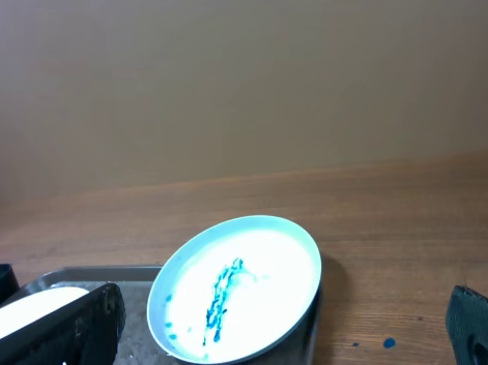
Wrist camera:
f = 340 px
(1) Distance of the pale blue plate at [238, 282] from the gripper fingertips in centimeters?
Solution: About 28.8 cm from the pale blue plate at [238, 282].
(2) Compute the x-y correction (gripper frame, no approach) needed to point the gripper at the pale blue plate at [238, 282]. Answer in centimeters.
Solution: Aligning the claw with the pale blue plate at [238, 282] in the end effector's frame takes 5.3 cm left and 18.5 cm down.
